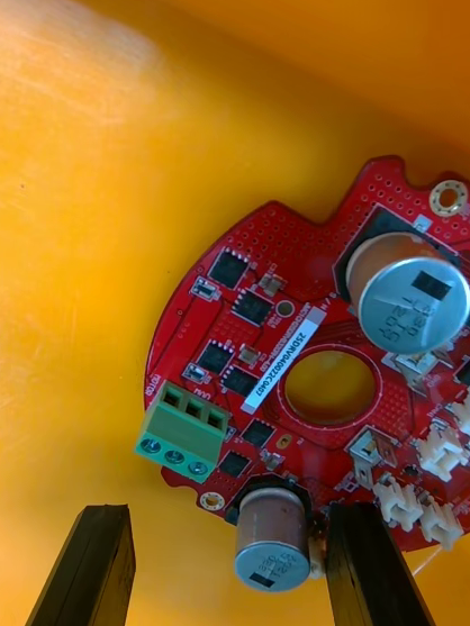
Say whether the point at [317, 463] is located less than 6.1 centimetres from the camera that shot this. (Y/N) N.
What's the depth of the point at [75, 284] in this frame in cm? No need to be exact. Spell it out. Eight centimetres.
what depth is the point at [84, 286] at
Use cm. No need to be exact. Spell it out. Eight centimetres.
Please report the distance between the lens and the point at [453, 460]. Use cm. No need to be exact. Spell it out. Nine centimetres.
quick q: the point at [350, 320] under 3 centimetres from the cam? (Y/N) N.
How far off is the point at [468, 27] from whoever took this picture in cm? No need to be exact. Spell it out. Seven centimetres.
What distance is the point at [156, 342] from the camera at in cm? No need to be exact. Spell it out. Nine centimetres.
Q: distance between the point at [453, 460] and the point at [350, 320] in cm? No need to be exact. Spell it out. Four centimetres.
